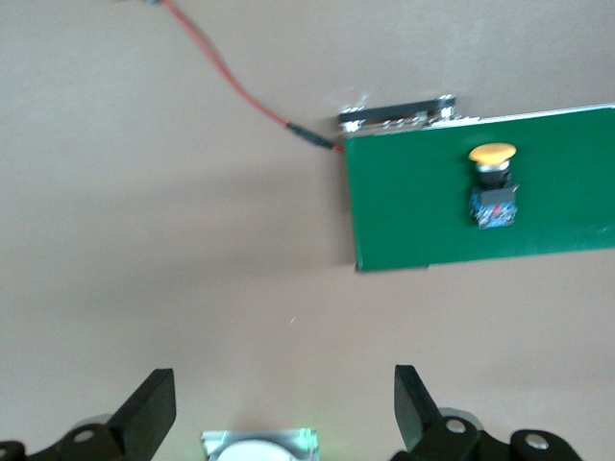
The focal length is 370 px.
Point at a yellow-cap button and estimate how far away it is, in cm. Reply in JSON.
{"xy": [487, 154], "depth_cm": 36.3}
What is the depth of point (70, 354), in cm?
57.9
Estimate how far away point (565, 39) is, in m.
0.391
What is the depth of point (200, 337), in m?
0.553
